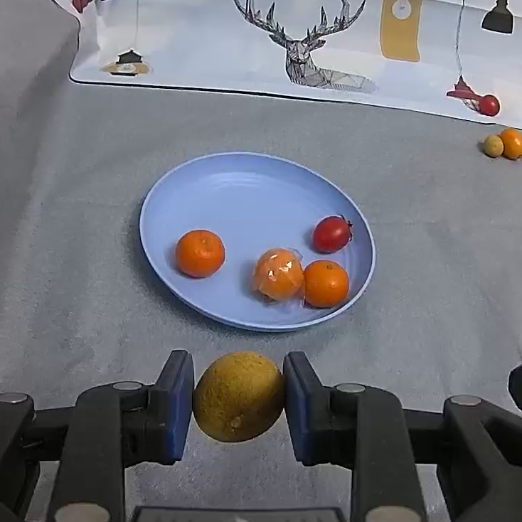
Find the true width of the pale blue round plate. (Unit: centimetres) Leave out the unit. 19.2
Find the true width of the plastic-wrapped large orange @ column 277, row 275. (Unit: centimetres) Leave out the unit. 3.7
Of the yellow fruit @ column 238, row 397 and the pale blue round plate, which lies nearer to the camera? yellow fruit
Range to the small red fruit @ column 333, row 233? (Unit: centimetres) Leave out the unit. 43.9
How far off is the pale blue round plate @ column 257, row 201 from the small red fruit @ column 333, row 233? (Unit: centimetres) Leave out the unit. 7.7
